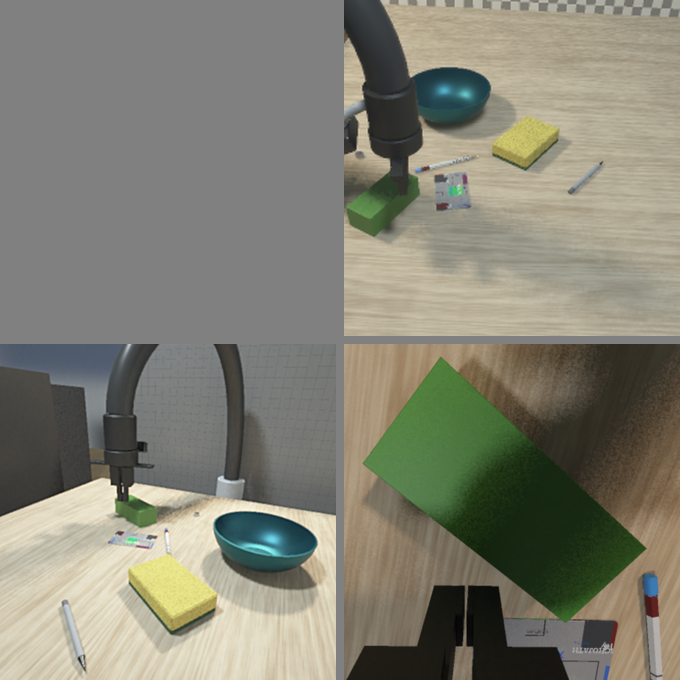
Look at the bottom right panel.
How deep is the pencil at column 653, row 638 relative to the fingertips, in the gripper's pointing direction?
Around 0.044 m forward.
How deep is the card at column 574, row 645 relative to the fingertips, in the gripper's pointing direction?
Around 0.050 m forward.
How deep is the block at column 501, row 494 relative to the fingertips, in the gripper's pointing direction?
Around 0.014 m forward.
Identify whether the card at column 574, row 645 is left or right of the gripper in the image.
For the card at column 574, row 645, it's right.
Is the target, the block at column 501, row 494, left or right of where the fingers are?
Pretty sure it's right.
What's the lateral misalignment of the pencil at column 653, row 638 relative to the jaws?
Estimate: 0.106 m to the right.
